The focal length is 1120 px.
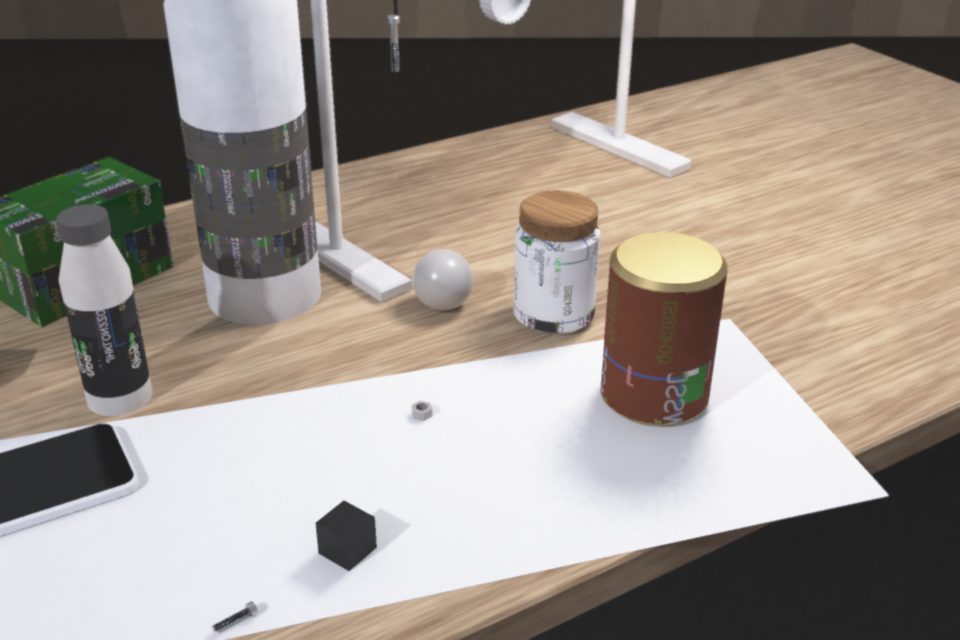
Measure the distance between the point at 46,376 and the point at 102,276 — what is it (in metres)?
0.131

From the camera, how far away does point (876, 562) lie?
1.566 meters

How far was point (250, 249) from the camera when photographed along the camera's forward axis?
81.1 cm

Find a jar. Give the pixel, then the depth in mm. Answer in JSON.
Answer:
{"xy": [556, 262], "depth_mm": 796}

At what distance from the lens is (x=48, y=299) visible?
32.92 inches

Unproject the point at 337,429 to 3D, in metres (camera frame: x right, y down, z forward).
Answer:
(-0.094, 0.072, 0.739)

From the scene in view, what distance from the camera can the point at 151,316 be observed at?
0.855 metres

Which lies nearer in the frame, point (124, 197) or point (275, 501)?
point (275, 501)

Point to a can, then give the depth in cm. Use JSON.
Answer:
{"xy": [662, 327], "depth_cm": 69.6}

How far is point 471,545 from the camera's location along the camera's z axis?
0.648m

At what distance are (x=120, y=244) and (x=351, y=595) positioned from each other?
38.9 centimetres

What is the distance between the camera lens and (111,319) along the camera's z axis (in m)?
0.713

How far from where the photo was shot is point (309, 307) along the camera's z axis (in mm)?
864

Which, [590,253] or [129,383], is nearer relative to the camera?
[129,383]

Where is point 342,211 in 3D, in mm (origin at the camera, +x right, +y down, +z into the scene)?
(-123, -97, 1004)

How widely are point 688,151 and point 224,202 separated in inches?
20.17

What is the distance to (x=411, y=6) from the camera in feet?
11.133

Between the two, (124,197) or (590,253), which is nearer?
(590,253)

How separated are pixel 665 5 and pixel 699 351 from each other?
2897mm
